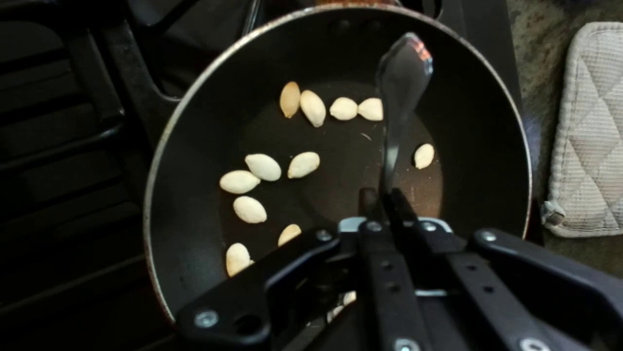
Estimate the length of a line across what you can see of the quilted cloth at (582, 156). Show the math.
True size ≈ 19.5 cm
Opposite edges: (582, 28), (582, 237)
Size in pixels = 237 - 28 = 209 px
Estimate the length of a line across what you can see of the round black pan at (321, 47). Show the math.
True size ≈ 19.8 cm
Opposite edges: (147, 187), (510, 99)
Size in pixels = √((510 - 147)² + (187 - 99)²) = 374 px
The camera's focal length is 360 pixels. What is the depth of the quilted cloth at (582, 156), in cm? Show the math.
Distance from the camera = focal length × true size / size in pixels = 360 × 19.5 / 209 = 33.6 cm
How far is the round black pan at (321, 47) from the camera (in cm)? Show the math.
Distance from the camera = focal length × true size / size in pixels = 360 × 19.8 / 374 = 19.1 cm
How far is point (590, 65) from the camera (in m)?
0.32
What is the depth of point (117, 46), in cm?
19.4
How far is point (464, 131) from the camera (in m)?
0.22
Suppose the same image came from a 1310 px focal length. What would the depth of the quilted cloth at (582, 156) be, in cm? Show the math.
Distance from the camera = focal length × true size / size in pixels = 1310 × 19.5 / 209 = 122.2 cm
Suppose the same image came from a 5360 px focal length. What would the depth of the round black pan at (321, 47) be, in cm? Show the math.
Distance from the camera = focal length × true size / size in pixels = 5360 × 19.8 / 374 = 283.8 cm
